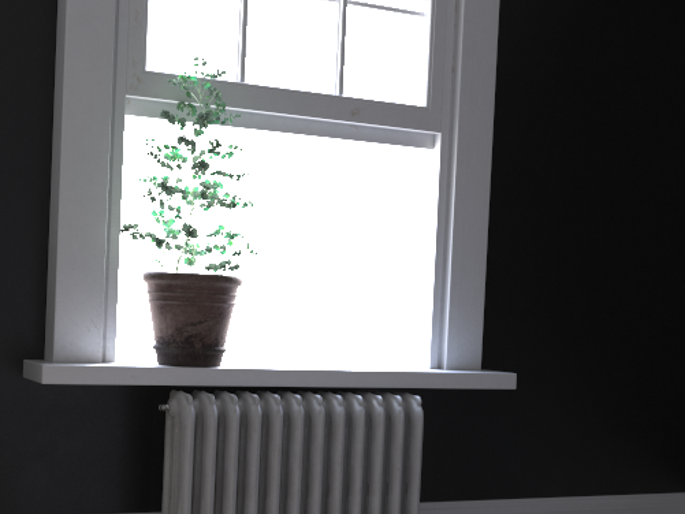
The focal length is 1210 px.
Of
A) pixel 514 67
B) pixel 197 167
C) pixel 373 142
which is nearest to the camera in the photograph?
pixel 197 167

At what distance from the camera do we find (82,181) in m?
4.39

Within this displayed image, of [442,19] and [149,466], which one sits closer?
[149,466]

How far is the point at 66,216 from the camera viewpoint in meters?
4.36

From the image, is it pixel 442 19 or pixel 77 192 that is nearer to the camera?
pixel 77 192

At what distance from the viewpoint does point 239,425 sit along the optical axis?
452 centimetres

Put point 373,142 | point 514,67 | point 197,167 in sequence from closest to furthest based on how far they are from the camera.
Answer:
point 197,167 → point 373,142 → point 514,67

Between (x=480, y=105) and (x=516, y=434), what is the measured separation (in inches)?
57.5

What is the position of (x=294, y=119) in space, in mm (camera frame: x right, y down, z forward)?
(-192, -543, 4872)

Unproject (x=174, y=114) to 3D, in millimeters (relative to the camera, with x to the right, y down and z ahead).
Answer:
(-640, -540, 4644)

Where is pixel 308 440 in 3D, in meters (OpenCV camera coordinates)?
(-0.13, 0.71, 4.62)

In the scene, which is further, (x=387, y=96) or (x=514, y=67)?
(x=514, y=67)

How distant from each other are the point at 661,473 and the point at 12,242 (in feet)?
10.7

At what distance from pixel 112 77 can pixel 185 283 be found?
0.81 meters

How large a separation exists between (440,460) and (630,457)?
1.06 m

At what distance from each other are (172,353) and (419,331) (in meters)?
1.34

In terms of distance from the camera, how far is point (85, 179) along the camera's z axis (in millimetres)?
4398

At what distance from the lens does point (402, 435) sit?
15.4 feet

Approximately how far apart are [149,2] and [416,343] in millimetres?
1869

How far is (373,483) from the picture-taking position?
465 centimetres

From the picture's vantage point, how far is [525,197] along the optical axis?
5453 millimetres

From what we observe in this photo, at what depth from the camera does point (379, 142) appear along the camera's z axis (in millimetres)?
5050

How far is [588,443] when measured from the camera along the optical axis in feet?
18.4
